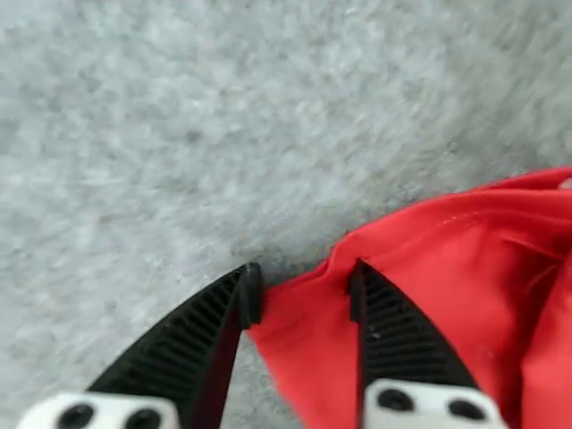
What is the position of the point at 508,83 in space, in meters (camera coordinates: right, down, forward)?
(0.064, -0.035, 0.112)

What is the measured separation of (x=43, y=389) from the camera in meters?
0.13

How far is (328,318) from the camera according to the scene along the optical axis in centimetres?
12.9

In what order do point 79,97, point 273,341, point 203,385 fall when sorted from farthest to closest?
1. point 273,341
2. point 79,97
3. point 203,385

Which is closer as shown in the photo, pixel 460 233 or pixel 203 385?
pixel 203 385

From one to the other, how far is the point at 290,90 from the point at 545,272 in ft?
0.32

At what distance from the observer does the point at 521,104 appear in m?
0.11

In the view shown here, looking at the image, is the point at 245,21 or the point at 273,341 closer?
the point at 245,21

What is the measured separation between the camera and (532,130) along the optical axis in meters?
0.12

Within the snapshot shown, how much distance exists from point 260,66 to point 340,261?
60mm

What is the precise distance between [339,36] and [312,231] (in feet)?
0.18

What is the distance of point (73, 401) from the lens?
73 millimetres

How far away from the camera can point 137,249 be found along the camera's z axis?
0.388 feet

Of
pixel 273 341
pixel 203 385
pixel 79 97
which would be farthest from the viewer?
pixel 273 341

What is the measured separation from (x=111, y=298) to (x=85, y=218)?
0.03 meters

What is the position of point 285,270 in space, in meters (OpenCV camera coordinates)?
(0.003, 0.019, 0.123)

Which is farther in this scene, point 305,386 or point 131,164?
point 305,386

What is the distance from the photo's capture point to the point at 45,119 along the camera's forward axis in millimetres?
106

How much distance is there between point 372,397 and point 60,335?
0.327 feet

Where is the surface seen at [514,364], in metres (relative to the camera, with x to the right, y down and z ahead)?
(0.079, 0.051, 0.134)

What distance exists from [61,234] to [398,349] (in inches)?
3.73

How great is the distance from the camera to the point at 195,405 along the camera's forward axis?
7.8 cm

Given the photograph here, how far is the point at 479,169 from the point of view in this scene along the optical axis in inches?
4.68
